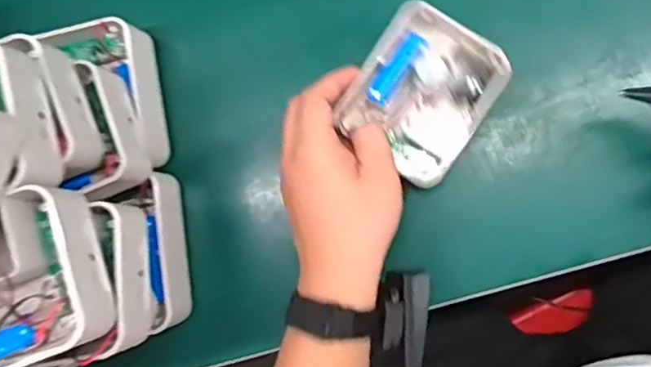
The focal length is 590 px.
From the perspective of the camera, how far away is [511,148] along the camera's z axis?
493mm

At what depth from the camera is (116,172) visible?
1.550 ft

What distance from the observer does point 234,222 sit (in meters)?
0.595

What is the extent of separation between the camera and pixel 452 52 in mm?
486

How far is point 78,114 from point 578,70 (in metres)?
0.394

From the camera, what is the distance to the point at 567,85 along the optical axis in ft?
1.597

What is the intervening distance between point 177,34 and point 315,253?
26.1 centimetres

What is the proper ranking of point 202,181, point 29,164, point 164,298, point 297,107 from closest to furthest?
point 29,164 < point 297,107 < point 164,298 < point 202,181

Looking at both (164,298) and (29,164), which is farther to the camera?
(164,298)

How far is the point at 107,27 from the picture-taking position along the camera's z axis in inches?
21.02

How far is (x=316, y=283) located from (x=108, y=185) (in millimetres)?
166

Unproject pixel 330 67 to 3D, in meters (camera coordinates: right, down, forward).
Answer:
(0.005, -0.113, 0.579)

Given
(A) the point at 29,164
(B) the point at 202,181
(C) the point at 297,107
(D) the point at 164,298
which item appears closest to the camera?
(A) the point at 29,164

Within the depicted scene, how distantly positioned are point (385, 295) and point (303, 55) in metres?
0.255

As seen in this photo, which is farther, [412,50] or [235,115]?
[235,115]

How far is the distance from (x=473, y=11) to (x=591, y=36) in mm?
110

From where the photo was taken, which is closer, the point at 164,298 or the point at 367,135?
the point at 367,135

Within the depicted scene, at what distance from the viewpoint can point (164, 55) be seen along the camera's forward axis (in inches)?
22.25

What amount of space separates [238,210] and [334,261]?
0.195 m

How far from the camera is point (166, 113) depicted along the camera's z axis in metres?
0.560

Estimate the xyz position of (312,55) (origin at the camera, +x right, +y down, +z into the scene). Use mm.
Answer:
(-12, -123, 578)

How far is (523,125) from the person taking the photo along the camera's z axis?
495 millimetres

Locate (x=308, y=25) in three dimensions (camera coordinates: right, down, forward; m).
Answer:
(-0.016, -0.152, 0.574)
